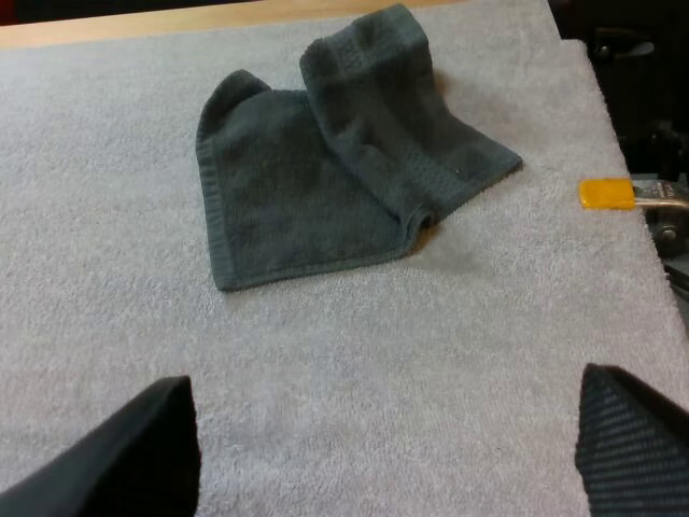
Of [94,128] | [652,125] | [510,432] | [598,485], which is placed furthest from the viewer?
[652,125]

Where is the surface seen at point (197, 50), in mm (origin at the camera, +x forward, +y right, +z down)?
(650, -152, -215)

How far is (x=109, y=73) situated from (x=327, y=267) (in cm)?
36.2

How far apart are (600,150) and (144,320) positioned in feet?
1.11

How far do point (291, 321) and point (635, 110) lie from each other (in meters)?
0.89

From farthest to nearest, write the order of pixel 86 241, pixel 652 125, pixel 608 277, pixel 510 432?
pixel 652 125 > pixel 86 241 > pixel 608 277 > pixel 510 432

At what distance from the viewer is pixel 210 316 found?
16.56 inches

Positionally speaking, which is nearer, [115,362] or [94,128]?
[115,362]

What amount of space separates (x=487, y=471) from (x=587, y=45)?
1.451ft

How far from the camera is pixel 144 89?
61.7 centimetres

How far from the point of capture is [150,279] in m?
0.45

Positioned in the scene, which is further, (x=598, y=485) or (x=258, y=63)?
(x=258, y=63)

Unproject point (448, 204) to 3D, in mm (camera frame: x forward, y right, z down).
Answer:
(449, 66, -44)

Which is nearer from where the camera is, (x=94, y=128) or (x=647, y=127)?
(x=94, y=128)

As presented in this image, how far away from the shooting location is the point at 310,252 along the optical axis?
437 millimetres

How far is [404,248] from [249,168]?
0.14 m

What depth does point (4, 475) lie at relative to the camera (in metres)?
0.36

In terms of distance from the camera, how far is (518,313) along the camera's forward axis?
1.285ft

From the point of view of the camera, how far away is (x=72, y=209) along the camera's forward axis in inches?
20.24

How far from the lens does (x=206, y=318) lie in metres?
0.42

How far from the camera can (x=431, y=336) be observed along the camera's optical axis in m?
0.39

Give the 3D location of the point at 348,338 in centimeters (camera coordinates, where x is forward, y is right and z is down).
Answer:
(39.5, -0.2, 4.2)

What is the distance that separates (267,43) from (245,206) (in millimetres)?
243
